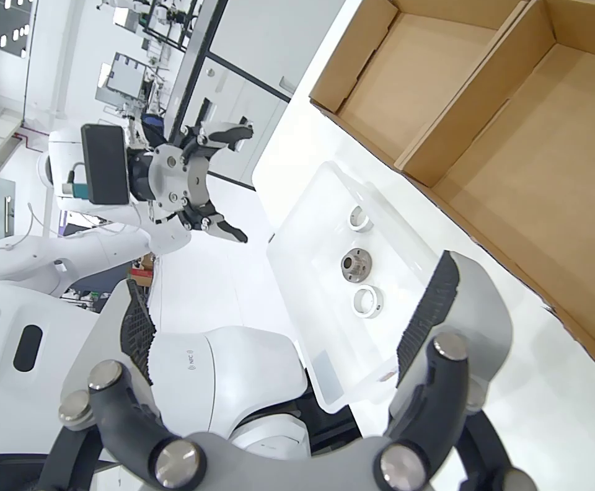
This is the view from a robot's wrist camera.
For the log: distance between point (421,61) and point (273,217)?
[A] 46.9 centimetres
[B] 101.0 centimetres
Answer:
[A] 46.9 centimetres
What's the depth to point (421,61)?
[A] 100.0 centimetres
[B] 47.0 centimetres
Answer:
[B] 47.0 centimetres
Which is nearer to the camera, would you say: point (296,262) or point (273,217)?
[A] point (296,262)
[B] point (273,217)
Answer:
[A] point (296,262)
What depth does the camera see point (587,362) at?
[A] 14.5 centimetres
[B] 23.4 centimetres
Answer:
[B] 23.4 centimetres
Point (582,124) and point (124,54): which of them is farther from the lens?
[A] point (124,54)
[B] point (582,124)
Answer:
[A] point (124,54)
Please tell me the depth of point (121,349) as seen from the camera.
[A] 4.2 centimetres
[B] 8.5 centimetres
Answer:
[B] 8.5 centimetres
What's the distance between point (296,262) and point (582,124)?
[A] 15.4 centimetres
[B] 42.2 centimetres
[C] 25.5 centimetres
[D] 9.3 centimetres
Answer:
[B] 42.2 centimetres
